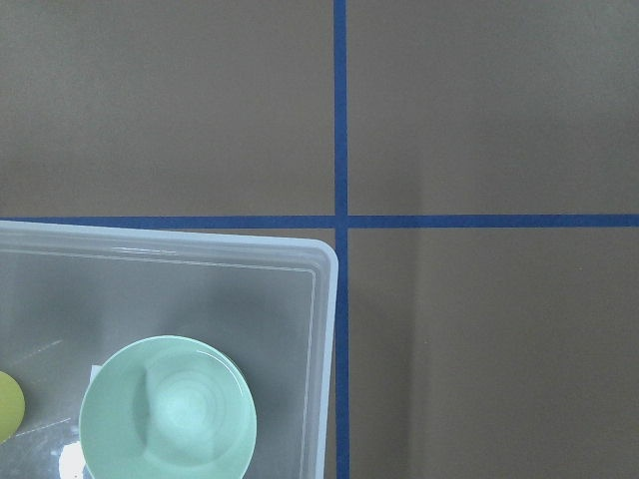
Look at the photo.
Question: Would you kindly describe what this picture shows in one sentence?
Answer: A translucent plastic bin holding a pale green bowl and part of a yellow-green round item sits on a grey-brown surface marked with crossing blue lines.

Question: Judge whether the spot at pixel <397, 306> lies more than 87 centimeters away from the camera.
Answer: no

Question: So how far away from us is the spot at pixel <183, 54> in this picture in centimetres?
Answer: I'd say 37.4 centimeters.

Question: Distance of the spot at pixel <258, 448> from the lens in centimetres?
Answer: It's roughly 35.1 centimeters from the lens.

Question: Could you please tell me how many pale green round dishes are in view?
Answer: Just one.

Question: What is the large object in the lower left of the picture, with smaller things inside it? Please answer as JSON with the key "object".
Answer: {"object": "translucent plastic bin"}

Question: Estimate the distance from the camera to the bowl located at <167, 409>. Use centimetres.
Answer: I'd estimate 35.4 centimeters.

